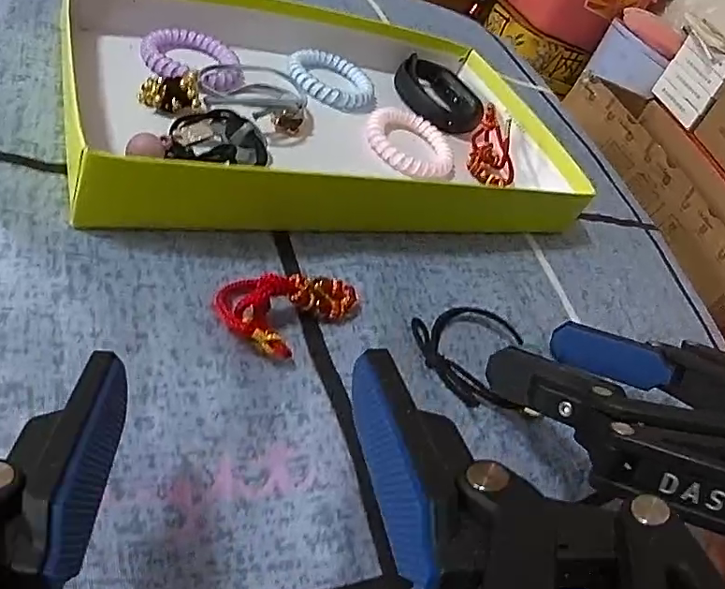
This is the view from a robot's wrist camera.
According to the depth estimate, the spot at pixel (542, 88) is 0.496 meters from the camera.
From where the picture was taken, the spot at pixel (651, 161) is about 0.748 meters away.
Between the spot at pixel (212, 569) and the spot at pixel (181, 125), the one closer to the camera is the spot at pixel (212, 569).
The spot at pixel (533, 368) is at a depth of 0.199 meters.
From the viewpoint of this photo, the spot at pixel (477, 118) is 0.346 meters away.
